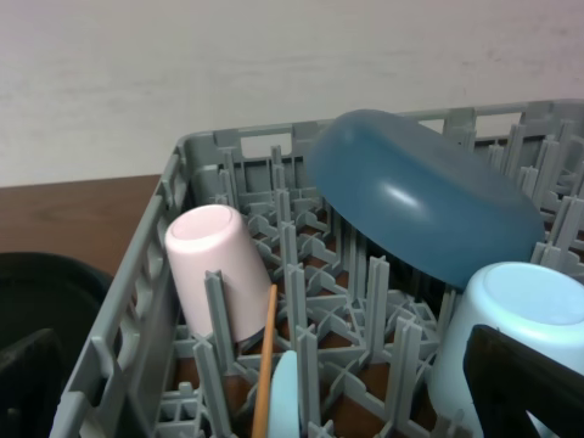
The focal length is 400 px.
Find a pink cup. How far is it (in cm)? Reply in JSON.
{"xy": [209, 245], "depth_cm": 25.9}
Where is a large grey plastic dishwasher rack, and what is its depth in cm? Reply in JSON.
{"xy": [563, 158], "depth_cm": 46.8}
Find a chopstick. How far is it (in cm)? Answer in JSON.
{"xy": [265, 360], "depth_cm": 25.2}
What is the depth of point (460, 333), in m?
0.20
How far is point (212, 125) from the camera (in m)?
0.59
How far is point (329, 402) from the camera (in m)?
0.25
